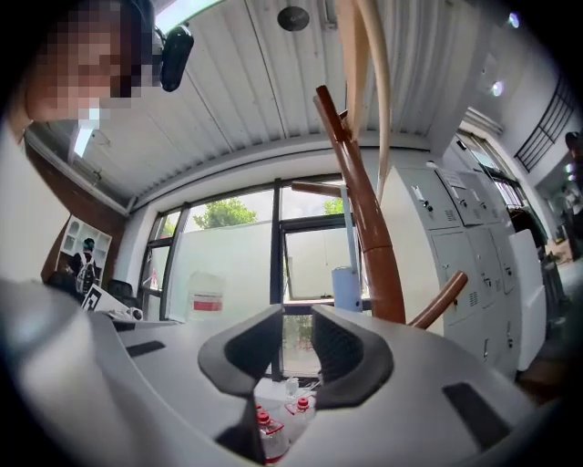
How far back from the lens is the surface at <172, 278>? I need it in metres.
about 1.59 m

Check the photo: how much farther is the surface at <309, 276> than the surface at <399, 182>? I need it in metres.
about 0.80 m

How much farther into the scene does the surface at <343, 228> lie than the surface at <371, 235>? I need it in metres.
about 1.37 m

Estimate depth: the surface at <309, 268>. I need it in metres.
about 1.48 m

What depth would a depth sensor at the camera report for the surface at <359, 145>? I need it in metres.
about 1.38 m

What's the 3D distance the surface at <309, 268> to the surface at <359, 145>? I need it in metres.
about 1.57 m

